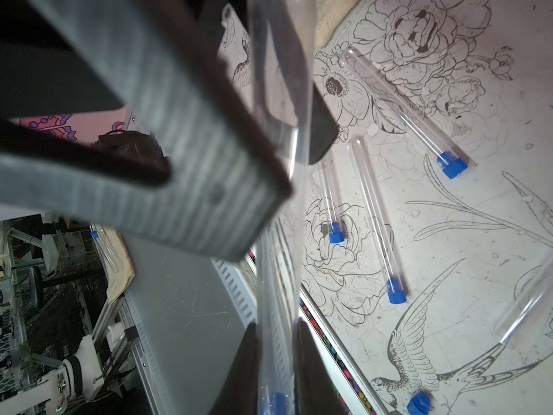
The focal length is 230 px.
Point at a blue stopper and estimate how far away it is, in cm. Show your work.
Pixel: (453, 165)
Endpoints: (442, 153), (459, 173)
Span in the image = √((459 − 442)² + (173 − 153)²) = 26 px
Actual span ≈ 2.1 cm
Distance from the camera = focal length × actual span / span in the image = 230 × 2.1 / 26 = 18.6 cm
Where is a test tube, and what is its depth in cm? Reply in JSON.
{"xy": [356, 149], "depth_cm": 24.9}
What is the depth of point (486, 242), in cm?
19.3
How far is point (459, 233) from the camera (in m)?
0.204
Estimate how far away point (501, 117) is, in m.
0.184
